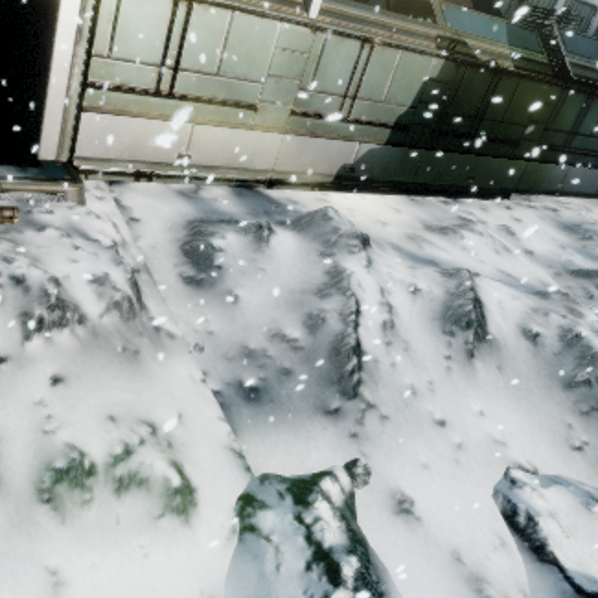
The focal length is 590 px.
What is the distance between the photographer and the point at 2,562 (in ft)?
13.6

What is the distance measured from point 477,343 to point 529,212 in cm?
751

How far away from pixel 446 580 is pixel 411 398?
6.23 ft

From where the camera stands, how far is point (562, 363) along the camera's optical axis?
8.71 meters

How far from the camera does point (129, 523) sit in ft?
15.6

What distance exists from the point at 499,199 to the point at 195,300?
9.90 m

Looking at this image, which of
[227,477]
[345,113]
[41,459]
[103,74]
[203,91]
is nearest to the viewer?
[41,459]

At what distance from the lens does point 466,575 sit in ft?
19.2

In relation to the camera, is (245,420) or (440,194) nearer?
(245,420)

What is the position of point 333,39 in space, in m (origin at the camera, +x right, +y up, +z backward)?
(0.57, 4.29, -9.42)

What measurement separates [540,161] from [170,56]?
10131 mm

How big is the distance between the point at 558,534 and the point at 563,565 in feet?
1.05

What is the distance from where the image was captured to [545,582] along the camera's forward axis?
6165 millimetres

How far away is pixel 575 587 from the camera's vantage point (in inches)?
241

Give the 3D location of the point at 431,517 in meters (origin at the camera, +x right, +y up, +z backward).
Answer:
(1.17, -1.99, -6.19)

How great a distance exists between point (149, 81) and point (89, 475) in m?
5.61

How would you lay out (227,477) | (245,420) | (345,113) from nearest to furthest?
1. (227,477)
2. (245,420)
3. (345,113)

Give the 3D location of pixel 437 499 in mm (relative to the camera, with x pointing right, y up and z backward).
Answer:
(1263, -1882, -6392)

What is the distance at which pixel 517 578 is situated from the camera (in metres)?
6.11

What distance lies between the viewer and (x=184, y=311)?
23.0 ft

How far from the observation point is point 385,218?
11145mm

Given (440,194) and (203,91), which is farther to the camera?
(440,194)

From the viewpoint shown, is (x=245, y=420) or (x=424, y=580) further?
(x=245, y=420)
